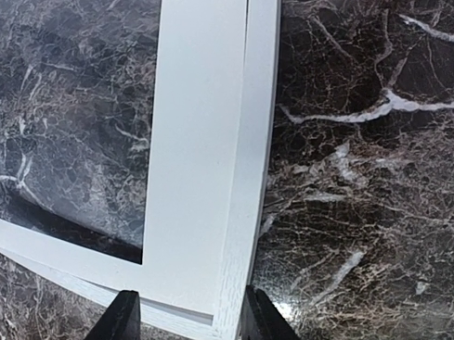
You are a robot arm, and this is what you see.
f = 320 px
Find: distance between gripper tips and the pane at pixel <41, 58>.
22cm.

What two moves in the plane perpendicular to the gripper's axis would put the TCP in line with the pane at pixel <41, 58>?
Left by 12cm / up by 5cm.

